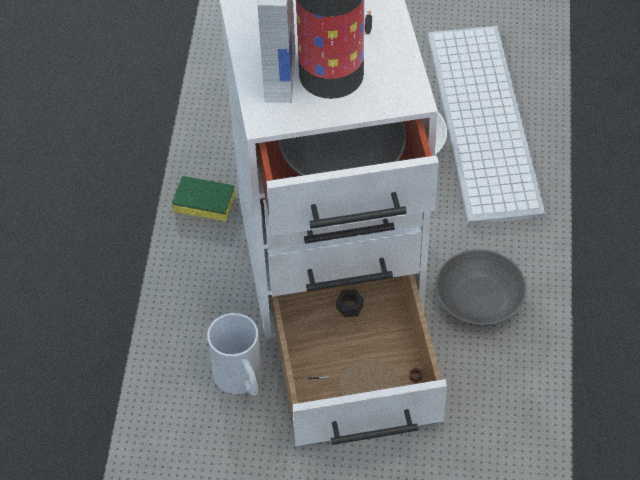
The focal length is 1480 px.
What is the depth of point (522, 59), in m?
2.685
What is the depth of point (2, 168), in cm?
359.0
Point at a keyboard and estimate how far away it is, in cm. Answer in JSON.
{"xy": [484, 126], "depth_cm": 257.1}
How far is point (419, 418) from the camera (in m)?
2.218
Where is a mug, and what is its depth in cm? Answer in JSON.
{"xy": [235, 340], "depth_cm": 229.9}
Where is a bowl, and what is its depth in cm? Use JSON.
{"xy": [481, 286], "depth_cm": 239.1}
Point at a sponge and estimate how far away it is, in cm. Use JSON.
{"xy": [203, 198], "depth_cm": 247.9}
